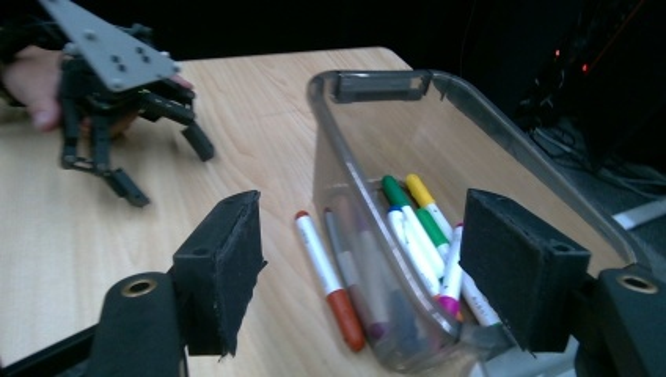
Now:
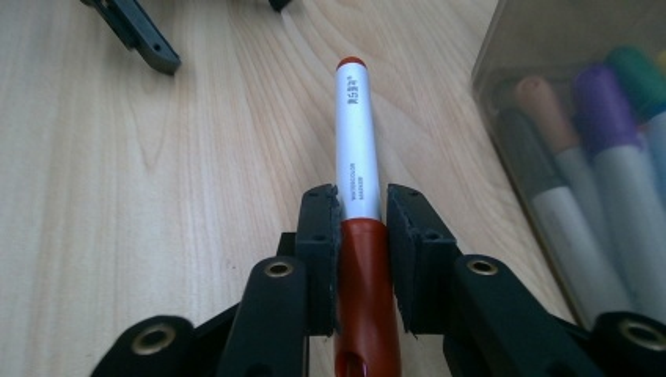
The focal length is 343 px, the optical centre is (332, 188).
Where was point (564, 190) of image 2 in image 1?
[348, 252]
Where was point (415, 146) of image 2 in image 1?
[283, 236]
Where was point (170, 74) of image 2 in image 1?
[140, 207]
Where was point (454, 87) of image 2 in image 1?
[306, 200]
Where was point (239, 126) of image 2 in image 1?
[185, 234]
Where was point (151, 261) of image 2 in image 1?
hidden
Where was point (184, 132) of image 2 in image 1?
[153, 241]
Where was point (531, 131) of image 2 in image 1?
[335, 224]
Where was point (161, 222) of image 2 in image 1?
hidden
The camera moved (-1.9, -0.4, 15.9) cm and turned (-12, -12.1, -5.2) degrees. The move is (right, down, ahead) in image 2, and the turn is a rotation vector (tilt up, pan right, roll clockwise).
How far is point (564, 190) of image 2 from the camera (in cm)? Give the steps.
In image 1: (348, 252)
Lens distortion: small
With the camera's turn undone = (348, 252) rotated by (12, 12.1, 5.2) degrees = (419, 185)
Shift in x = 419 - 564 = -145 px
Pixels from centre = 419 - 332 = 87 px
Depth = (focal length × move right - pixels from centre × move ahead) / shift = (343 × (-1.9) - 87 × 15.9) / (-145) = (-651.7 - 1383.3) / (-145) = -2035 / (-145) = 14.0 cm
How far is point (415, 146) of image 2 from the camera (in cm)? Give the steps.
In image 1: (283, 236)
Lens distortion: small
With the camera's turn undone = (283, 236) rotated by (12, 12.1, 5.2) degrees = (355, 162)
Shift in x = 355 - 415 = -60 px
Pixels from centre = 355 - 332 = 23 px
Depth = (focal length × move right - pixels from centre × move ahead) / shift = (343 × (-1.9) - 23 × 15.9) / (-60) = (-651.7 - 365.7) / (-60) = -1017.4 / (-60) = 17.0 cm
